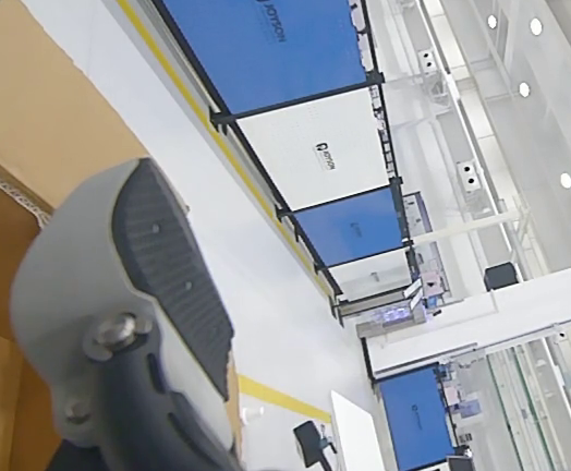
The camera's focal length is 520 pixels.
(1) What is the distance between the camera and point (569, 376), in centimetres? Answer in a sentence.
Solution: The depth of point (569, 376) is 678 centimetres.
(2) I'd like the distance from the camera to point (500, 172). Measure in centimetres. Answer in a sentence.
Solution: The camera is separated from point (500, 172) by 725 centimetres.
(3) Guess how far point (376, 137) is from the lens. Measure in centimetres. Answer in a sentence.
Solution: From the viewpoint of this photo, point (376, 137) is 390 centimetres away.
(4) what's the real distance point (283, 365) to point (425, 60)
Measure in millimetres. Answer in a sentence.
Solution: A straight line from point (283, 365) to point (425, 60) would be 5224 millimetres long.
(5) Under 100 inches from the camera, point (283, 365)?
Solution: No
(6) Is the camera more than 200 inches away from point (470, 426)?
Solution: Yes
